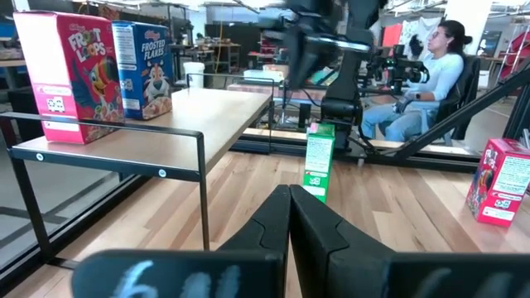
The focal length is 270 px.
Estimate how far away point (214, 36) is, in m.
4.354
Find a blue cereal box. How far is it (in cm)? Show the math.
Position in the image: (141, 38)
Opposite edges: (139, 23), (149, 118)
Size in the image = sqrt((149 - 139)^2 + (118 - 23)^2) = 96 px
True size ≈ 11.7 cm
Distance = focal length * true size / size in the image = 270 * 11.7 / 96 = 32.9 cm
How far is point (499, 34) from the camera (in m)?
4.258
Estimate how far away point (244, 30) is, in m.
4.208
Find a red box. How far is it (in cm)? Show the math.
Position in the image: (501, 179)
Opposite edges: (485, 222), (516, 141)
Size in the image = sqrt((516 - 485)^2 + (222 - 141)^2) = 87 px
True size ≈ 13.5 cm
Distance = focal length * true size / size in the image = 270 * 13.5 / 87 = 41.9 cm
